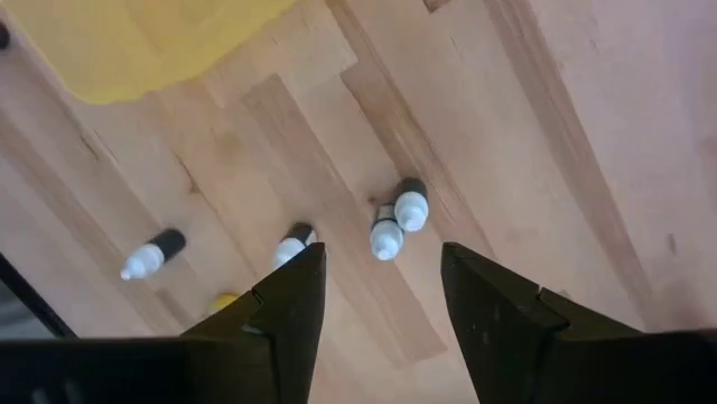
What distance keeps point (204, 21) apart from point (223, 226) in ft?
0.416

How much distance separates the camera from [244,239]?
250 mm

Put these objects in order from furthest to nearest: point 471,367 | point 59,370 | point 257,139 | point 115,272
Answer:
point 115,272 → point 257,139 → point 471,367 → point 59,370

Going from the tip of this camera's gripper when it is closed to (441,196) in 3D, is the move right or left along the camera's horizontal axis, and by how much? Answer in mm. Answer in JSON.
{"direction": "right", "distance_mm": 41}

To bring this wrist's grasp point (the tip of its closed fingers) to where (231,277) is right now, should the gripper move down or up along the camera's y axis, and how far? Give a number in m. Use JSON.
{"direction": "down", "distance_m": 0.037}

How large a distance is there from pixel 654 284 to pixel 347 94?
0.711ft

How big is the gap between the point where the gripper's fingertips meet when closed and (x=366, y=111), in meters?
0.122

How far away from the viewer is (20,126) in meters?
0.245

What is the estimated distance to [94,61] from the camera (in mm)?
178

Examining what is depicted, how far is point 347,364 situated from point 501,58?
23.0 cm

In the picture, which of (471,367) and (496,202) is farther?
(496,202)

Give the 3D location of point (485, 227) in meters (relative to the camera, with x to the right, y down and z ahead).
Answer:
(0.079, 0.016, 0.222)

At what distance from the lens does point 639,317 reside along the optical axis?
0.227 metres

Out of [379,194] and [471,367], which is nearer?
[471,367]

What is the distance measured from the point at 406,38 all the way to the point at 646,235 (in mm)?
178

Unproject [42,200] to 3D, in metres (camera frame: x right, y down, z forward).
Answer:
(-0.231, -0.001, 0.264)

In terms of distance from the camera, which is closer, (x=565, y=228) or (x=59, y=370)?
(x=59, y=370)

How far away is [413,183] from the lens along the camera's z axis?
0.718 ft

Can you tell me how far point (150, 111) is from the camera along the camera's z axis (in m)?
0.228

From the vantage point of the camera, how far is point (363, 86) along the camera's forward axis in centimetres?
20.4

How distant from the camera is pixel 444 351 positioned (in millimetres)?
258

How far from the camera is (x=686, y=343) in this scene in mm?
38

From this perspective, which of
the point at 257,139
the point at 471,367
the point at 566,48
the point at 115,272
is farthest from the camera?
the point at 115,272

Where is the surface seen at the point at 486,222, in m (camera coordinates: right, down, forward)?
(0.079, 0.013, 0.221)

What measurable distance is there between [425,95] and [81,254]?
278mm

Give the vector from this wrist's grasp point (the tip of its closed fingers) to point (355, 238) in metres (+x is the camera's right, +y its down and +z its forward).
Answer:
(-0.011, 0.006, 0.128)
